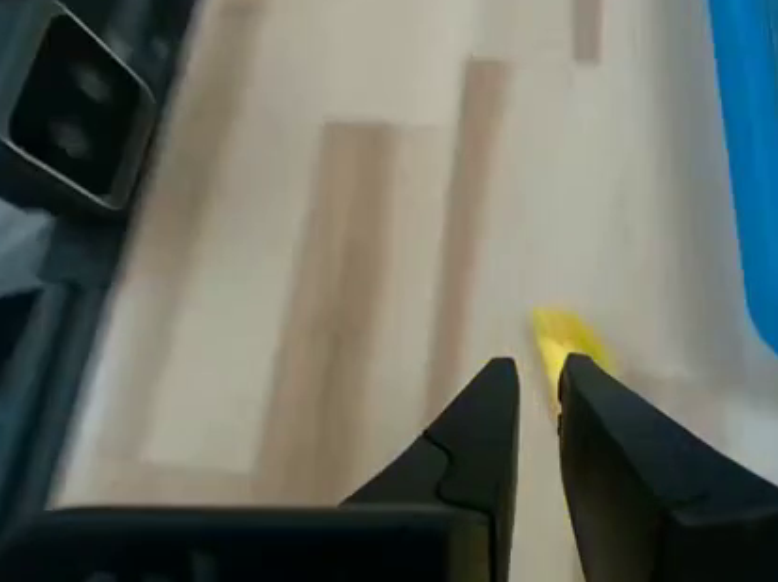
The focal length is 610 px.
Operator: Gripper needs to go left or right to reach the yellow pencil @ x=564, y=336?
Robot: right
